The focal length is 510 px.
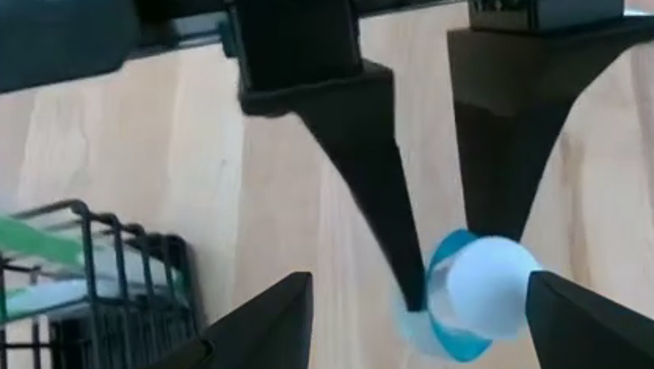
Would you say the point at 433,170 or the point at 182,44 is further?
the point at 433,170

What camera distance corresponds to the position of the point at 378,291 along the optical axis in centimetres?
27.6

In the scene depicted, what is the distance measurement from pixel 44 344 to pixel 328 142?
8.81 inches

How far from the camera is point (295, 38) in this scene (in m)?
0.10

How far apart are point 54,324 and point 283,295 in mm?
238

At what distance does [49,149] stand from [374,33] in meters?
0.21

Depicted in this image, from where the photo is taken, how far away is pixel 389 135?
0.11 metres

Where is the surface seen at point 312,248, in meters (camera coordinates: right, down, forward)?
(-0.007, 0.036, 0.289)

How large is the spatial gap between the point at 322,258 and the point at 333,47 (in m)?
0.20

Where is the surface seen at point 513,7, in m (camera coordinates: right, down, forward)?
(0.044, -0.042, 0.117)

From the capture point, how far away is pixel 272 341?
77mm

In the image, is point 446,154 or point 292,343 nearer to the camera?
point 292,343

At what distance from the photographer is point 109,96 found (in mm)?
335

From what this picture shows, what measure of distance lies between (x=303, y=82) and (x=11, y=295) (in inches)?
7.18

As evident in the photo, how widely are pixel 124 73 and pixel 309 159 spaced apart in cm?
13.6

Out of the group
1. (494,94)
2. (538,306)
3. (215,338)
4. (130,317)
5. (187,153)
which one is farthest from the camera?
(187,153)

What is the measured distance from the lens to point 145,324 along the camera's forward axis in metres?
0.24

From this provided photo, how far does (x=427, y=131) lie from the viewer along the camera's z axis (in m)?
0.30

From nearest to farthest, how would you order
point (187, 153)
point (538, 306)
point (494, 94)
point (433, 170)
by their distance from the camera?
point (538, 306)
point (494, 94)
point (433, 170)
point (187, 153)

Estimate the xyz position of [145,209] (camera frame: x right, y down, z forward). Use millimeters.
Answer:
(-107, 15, 310)

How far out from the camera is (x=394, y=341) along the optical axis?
26.8cm

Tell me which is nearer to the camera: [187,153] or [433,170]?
[433,170]

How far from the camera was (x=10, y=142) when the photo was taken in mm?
336
